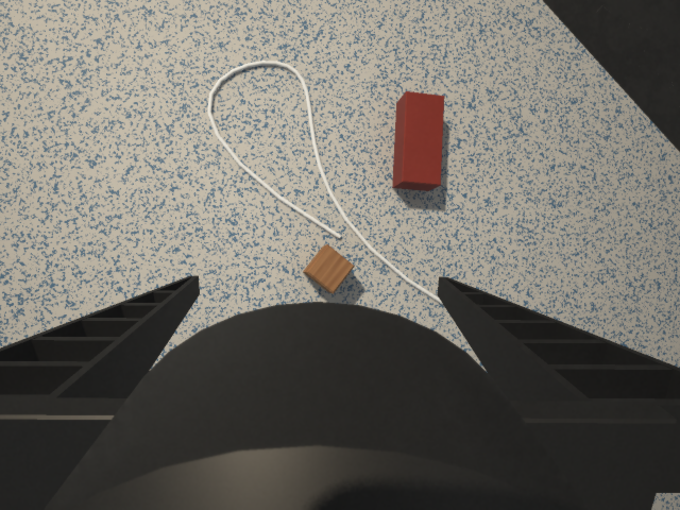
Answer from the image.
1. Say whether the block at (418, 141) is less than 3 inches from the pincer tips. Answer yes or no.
No
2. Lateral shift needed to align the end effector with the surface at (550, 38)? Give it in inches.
Right by 7.9 inches
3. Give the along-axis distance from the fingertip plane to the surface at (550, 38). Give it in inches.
8.9 inches
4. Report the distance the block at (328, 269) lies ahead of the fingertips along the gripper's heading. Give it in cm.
11.4 centimeters
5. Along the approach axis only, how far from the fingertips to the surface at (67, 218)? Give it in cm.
12.4 centimeters
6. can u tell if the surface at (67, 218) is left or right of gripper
Left
